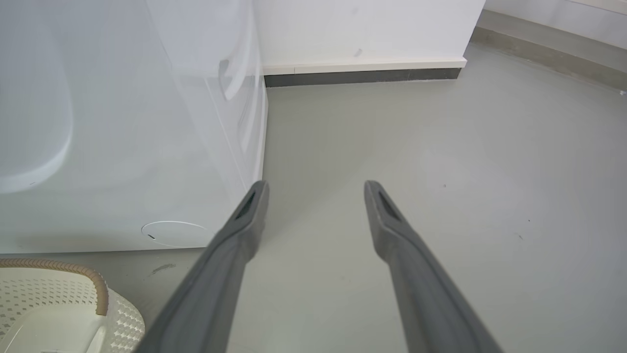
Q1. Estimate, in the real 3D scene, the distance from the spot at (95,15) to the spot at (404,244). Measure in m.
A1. around 0.232 m

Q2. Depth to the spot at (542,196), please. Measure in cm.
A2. around 54.5 cm

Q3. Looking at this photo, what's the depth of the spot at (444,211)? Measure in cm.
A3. around 53.1 cm

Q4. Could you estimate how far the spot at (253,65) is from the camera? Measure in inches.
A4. around 22.4 in

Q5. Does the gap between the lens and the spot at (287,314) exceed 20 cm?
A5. yes

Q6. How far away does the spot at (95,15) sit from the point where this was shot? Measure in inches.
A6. around 6.1 in

